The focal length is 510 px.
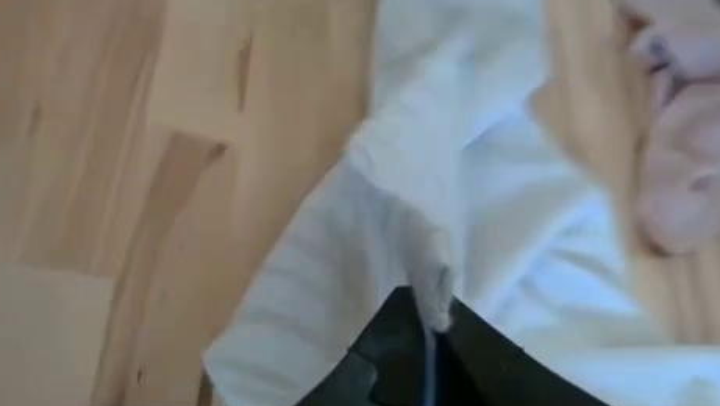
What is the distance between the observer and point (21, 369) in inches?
6.80

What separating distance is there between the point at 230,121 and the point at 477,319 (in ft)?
0.631

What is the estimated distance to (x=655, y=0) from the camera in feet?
1.799

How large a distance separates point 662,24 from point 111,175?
54.9 centimetres

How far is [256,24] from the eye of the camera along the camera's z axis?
27.8cm

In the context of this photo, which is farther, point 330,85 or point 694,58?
point 694,58

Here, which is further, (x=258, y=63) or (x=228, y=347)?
(x=258, y=63)

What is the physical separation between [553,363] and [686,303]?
0.211 metres

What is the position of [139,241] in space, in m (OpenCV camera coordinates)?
(-0.090, 0.016, 0.208)

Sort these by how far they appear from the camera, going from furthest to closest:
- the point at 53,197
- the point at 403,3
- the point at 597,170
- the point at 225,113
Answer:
the point at 597,170 > the point at 403,3 > the point at 225,113 > the point at 53,197

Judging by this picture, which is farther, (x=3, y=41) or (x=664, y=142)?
(x=664, y=142)

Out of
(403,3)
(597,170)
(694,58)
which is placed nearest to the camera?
(403,3)

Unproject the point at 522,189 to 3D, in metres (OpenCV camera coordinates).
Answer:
(0.106, -0.008, 0.330)

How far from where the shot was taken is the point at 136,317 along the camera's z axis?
0.197 meters

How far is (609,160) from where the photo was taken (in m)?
0.430

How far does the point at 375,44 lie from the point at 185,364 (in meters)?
0.213

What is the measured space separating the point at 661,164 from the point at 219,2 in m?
0.401

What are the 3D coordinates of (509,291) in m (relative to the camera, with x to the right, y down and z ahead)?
(0.089, 0.052, 0.294)

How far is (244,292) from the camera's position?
22.2cm

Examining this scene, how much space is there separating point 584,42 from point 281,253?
390 mm

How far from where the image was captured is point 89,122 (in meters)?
0.214

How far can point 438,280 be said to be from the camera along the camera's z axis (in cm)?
10.1

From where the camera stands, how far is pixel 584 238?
0.339 meters
